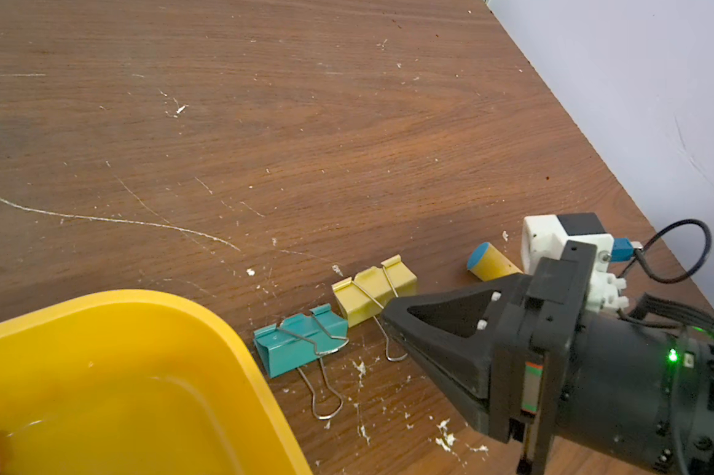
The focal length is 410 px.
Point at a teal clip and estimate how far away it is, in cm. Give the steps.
Pixel: (295, 342)
Edge pixels: (293, 316), (311, 361)
Size in pixels = sqrt((311 - 293)^2 + (361 - 316)^2) = 48 px
Real size: about 2.8 cm
Depth = focal length * real size / size in pixels = 410 * 2.8 / 48 = 23.9 cm
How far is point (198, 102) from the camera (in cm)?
31.1
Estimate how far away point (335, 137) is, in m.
0.349
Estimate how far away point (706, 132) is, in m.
0.442
